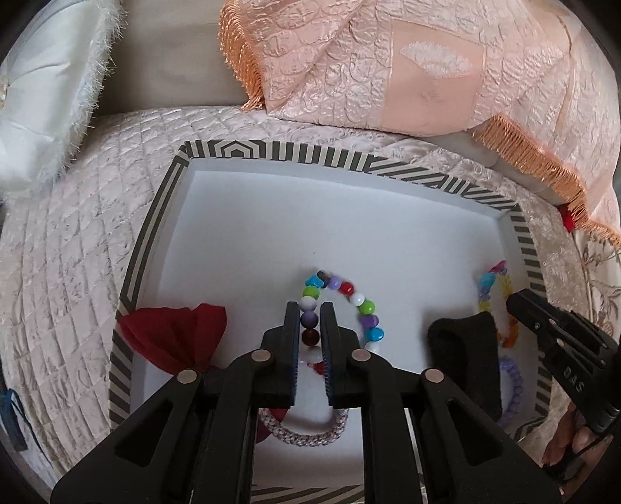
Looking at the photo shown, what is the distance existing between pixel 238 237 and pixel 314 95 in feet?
0.59

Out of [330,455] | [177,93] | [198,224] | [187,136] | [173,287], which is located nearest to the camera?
[330,455]

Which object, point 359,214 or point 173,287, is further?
point 359,214

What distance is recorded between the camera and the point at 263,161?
0.585 ft

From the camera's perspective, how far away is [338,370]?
0.07m

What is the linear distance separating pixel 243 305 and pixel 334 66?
9.73 inches

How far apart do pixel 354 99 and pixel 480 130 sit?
162 mm

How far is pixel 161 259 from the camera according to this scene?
0.14 meters

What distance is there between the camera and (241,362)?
7.6 cm

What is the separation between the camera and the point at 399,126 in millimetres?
224

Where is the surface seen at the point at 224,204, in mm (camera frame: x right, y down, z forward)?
(-64, -38, 175)

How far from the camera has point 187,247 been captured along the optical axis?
6.18 inches

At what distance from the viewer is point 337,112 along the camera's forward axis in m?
0.23

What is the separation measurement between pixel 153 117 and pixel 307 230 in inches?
11.50

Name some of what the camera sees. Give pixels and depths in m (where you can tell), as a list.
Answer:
- red bow (175,337): 0.112 m
- woven pink-grey hair tie (307,428)
- quilted bedspread (70,248)
- striped tray (163,217): 0.144 m
- multicolored bead bracelet (367,308)

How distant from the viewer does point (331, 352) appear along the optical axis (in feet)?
0.27

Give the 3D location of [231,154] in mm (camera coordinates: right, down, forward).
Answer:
(-59, -79, 171)

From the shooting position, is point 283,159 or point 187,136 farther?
point 187,136
